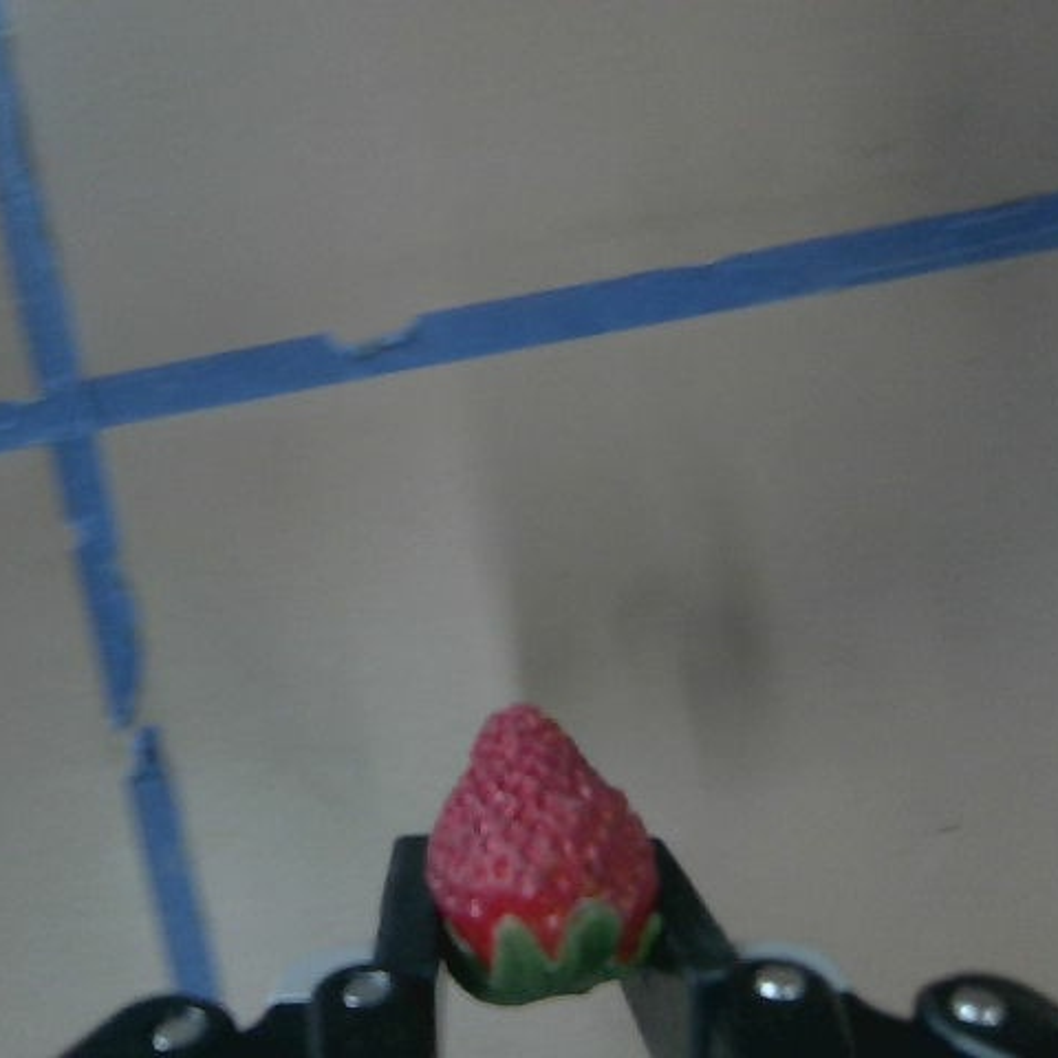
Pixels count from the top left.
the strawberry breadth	0.029 m
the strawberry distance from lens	0.126 m
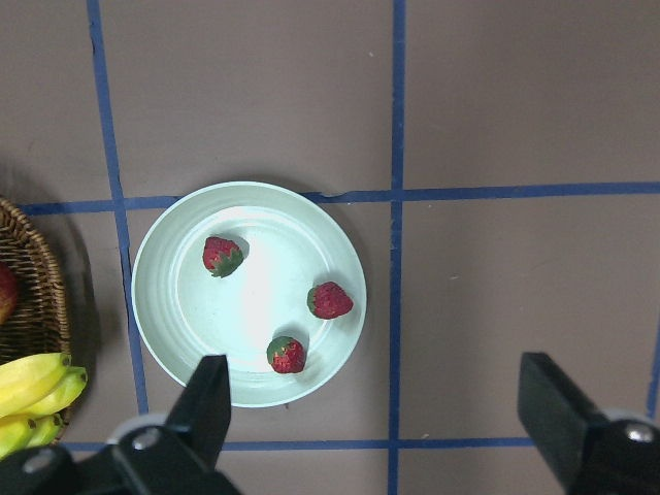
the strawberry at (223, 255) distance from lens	0.388 m
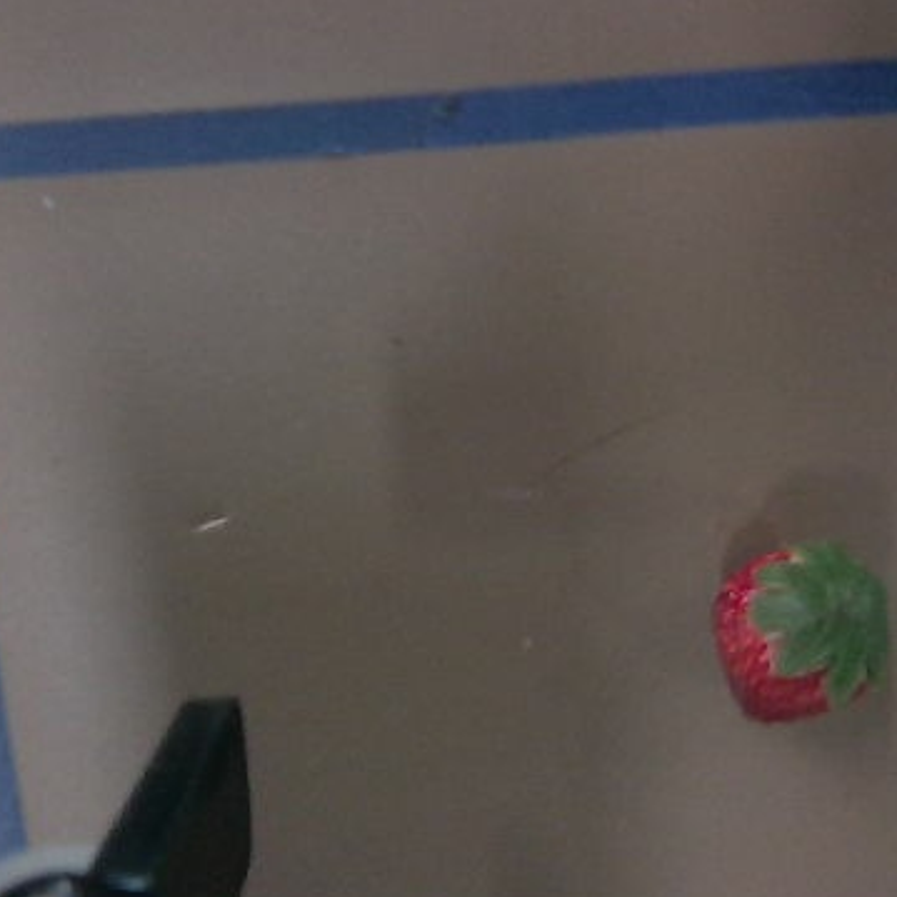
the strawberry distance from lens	0.225 m
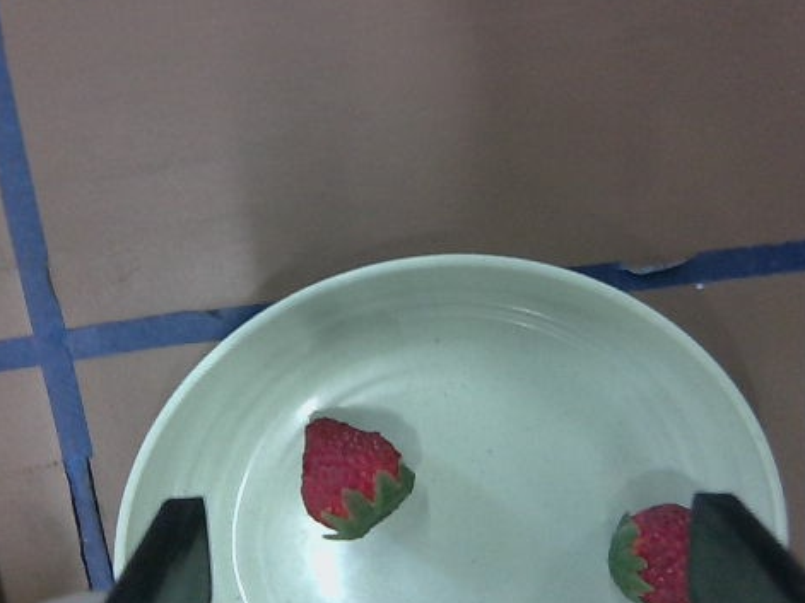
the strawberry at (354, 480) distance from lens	0.220 m
